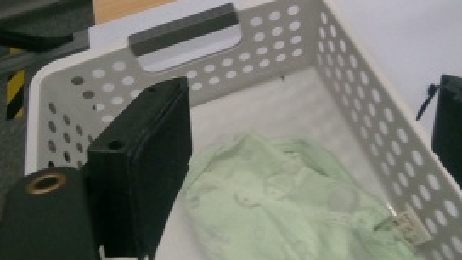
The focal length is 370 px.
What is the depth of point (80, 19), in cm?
127.9
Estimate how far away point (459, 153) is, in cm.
9.1
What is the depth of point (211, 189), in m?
0.249
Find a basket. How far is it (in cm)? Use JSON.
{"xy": [187, 31], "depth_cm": 26.0}
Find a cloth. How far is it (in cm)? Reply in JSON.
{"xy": [298, 213], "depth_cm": 24.0}
